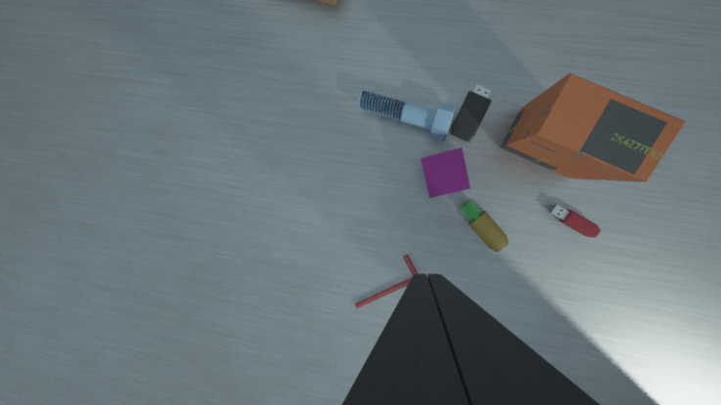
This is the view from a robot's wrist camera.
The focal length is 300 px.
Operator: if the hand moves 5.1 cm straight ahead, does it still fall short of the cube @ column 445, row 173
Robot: Yes
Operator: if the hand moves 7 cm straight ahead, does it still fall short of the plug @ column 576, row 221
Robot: Yes
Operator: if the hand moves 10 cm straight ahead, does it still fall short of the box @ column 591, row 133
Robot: No
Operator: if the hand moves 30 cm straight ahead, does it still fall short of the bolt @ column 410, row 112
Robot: No
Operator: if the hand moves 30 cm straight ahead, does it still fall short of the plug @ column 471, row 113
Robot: No
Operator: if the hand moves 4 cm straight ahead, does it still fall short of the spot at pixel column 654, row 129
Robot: Yes
